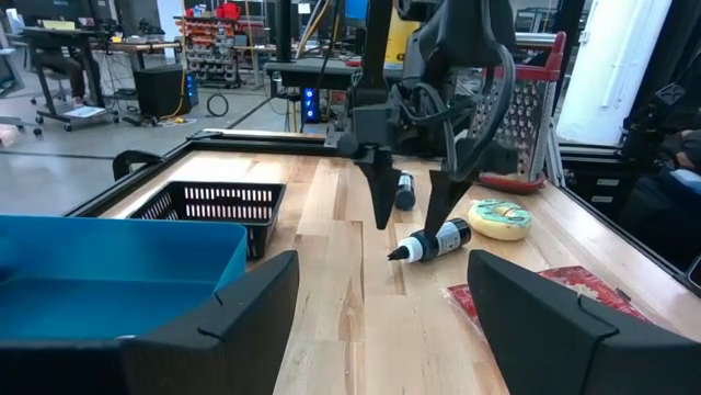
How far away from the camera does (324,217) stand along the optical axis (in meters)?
0.51

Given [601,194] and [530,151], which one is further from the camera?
[601,194]

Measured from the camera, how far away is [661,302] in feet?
1.21

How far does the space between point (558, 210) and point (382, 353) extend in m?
0.43

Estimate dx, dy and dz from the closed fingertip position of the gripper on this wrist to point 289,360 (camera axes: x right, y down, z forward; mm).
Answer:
(-61, 108, 173)

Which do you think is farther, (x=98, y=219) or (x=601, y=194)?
(x=601, y=194)

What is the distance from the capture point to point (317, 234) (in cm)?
46.4

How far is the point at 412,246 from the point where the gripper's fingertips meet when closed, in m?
0.29

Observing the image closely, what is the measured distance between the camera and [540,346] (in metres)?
0.07

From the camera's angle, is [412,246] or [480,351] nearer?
[480,351]

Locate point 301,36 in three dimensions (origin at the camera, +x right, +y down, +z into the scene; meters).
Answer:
(-0.169, -0.538, 1.156)

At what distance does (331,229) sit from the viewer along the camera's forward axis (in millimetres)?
475

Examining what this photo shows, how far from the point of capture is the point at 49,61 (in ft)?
12.39

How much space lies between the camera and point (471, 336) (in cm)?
31.4

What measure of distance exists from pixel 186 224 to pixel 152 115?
15.518 ft

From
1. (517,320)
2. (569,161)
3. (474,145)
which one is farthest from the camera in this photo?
(569,161)

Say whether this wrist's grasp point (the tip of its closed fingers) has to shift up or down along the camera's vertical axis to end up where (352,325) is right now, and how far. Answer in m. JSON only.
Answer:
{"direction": "down", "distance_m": 0.093}

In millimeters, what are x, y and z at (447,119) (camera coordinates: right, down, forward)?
(83, -73, 313)

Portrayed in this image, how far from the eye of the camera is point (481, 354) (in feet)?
0.97

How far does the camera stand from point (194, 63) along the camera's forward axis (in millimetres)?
4754

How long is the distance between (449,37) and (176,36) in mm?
5273

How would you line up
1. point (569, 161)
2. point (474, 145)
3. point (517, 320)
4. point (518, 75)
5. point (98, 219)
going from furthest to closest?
1. point (569, 161)
2. point (518, 75)
3. point (98, 219)
4. point (474, 145)
5. point (517, 320)

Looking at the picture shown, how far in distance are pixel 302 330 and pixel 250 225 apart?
0.399ft

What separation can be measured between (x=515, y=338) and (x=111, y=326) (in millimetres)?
339

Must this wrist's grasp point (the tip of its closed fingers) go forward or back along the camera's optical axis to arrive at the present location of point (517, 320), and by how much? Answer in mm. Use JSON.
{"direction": "back", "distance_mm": 29}

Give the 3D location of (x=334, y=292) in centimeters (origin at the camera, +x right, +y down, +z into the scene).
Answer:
(-1.9, 9.2, 36.0)

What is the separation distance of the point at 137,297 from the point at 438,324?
0.935ft
